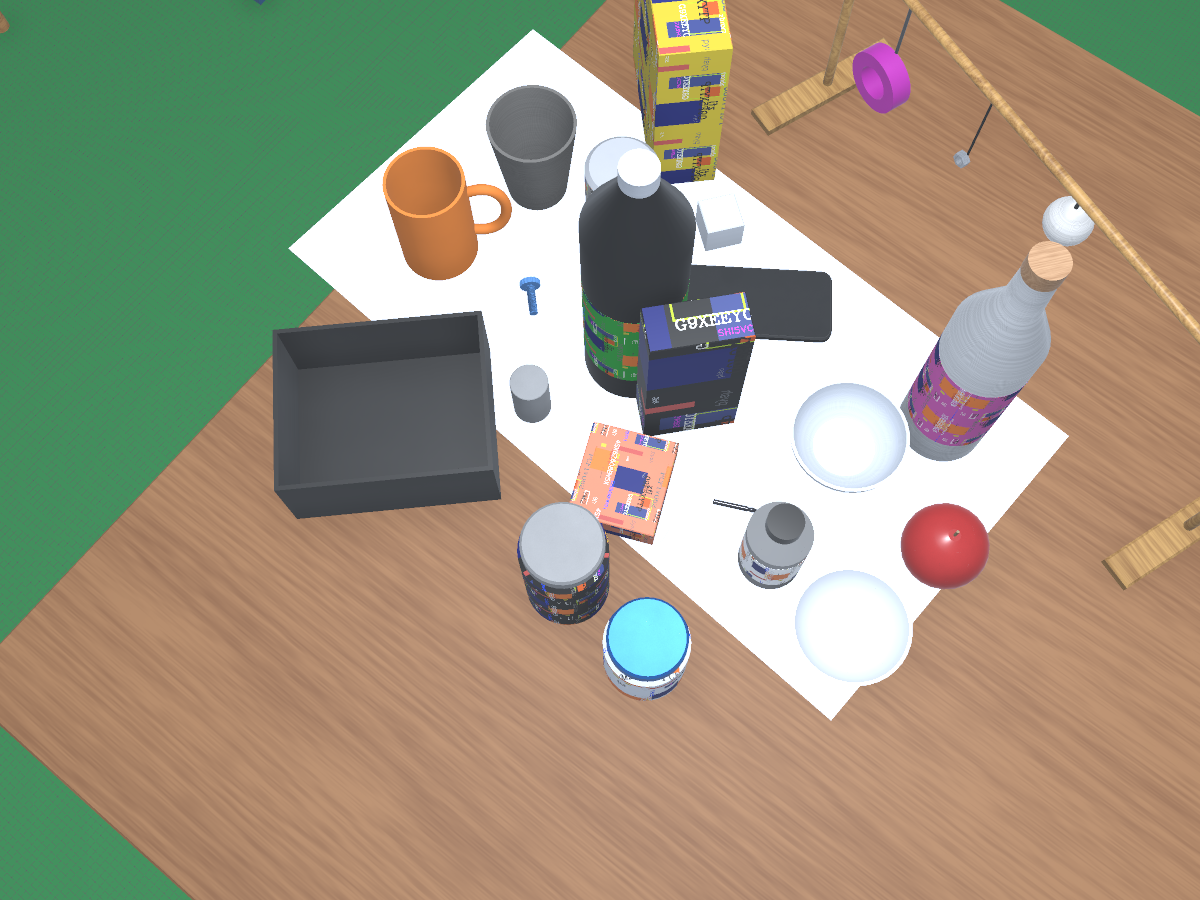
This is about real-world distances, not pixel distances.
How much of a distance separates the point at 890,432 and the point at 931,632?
0.178 m

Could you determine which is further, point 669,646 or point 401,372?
point 401,372

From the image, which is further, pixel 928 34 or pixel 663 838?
pixel 928 34

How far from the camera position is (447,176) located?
44.53 inches

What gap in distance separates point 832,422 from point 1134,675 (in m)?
0.329

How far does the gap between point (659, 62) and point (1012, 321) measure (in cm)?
36.2

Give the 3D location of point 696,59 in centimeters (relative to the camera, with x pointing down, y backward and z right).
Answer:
(-32.3, -103.6, 8.0)

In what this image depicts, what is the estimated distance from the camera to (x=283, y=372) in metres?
1.085

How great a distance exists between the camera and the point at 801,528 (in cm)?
97.8

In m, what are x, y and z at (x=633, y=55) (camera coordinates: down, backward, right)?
(-0.397, -1.258, 0.034)

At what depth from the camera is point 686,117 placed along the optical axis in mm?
1112

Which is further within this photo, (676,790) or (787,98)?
(787,98)

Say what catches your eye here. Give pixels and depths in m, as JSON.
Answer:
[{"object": "bottle", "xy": [984, 358], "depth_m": 0.932}]

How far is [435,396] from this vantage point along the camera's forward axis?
3.730 ft

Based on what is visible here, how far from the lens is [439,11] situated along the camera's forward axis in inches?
87.96

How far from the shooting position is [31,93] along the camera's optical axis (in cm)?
218.2

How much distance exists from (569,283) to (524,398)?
6.07 inches

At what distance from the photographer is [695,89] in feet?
3.525
